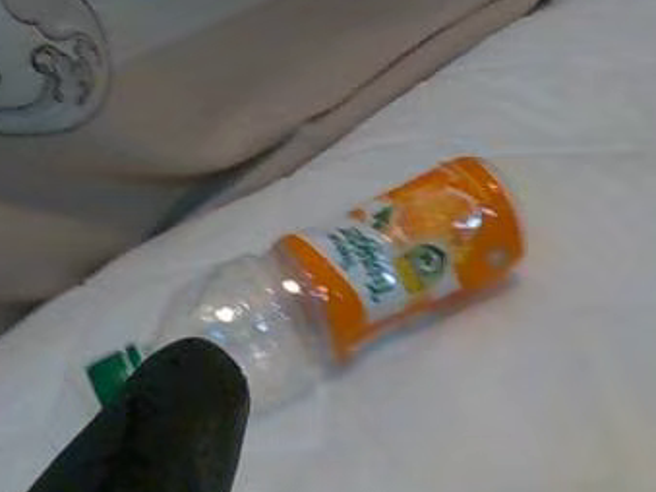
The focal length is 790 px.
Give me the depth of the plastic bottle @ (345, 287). about 30.3 cm
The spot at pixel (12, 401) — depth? about 33.1 cm
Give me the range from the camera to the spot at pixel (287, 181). about 43.0 cm
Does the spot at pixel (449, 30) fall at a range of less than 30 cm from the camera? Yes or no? no
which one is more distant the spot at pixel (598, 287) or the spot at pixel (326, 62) the spot at pixel (326, 62)
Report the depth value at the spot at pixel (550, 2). about 56.7 cm
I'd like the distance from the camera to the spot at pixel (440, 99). about 47.4 cm
